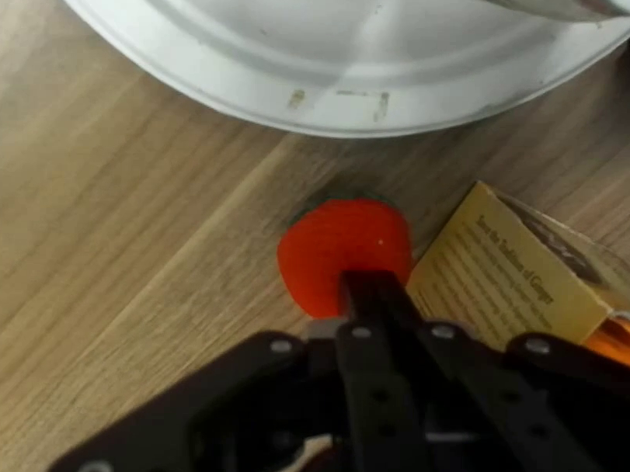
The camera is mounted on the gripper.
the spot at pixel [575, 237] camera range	22.0 cm
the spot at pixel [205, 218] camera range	20.5 cm
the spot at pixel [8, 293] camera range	20.8 cm
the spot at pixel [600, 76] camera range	20.1 cm
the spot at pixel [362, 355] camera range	11.8 cm
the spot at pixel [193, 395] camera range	10.2 cm
